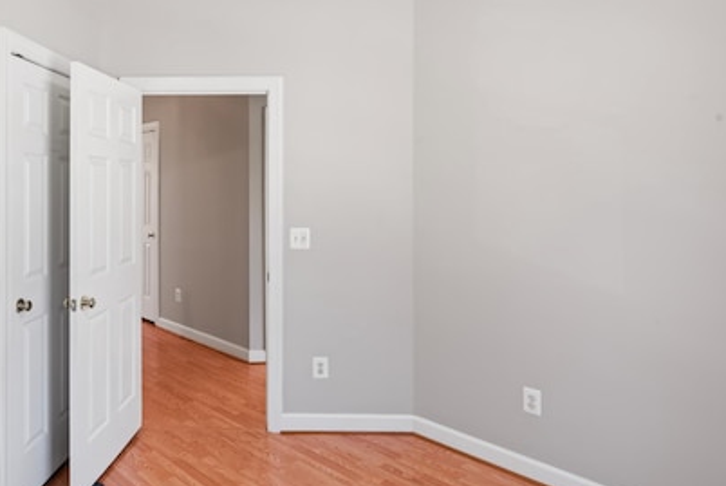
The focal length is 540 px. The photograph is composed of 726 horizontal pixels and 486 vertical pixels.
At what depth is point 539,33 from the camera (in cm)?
255

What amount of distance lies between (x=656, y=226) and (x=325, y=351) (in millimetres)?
1689

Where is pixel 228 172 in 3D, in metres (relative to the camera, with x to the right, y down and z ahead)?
(-1.11, -0.58, 4.29)

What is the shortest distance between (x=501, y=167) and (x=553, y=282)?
59 centimetres

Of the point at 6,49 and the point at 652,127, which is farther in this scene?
the point at 652,127

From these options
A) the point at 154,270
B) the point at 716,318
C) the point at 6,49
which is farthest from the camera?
the point at 154,270

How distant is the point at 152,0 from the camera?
276 cm

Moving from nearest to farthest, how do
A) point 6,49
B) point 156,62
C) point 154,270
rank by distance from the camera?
point 6,49, point 156,62, point 154,270

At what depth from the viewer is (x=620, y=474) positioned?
251cm

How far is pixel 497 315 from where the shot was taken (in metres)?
2.80

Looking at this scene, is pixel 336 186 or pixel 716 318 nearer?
pixel 716 318

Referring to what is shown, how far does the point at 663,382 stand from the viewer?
238 cm

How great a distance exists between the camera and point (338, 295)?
3033 mm

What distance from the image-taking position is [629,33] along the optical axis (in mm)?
2326

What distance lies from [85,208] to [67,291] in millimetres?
560

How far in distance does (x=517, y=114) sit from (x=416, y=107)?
55 centimetres

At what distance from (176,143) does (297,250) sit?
2.36 m

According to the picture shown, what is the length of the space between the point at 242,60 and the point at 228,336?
2.38 m

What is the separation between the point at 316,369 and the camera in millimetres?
3065

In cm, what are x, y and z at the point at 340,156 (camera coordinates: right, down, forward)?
(-13, -48, 295)

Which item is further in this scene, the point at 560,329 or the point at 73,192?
the point at 560,329

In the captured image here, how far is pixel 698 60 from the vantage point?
2.19 m

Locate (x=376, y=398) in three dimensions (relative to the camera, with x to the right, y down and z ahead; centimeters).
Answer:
(5, 84, 311)
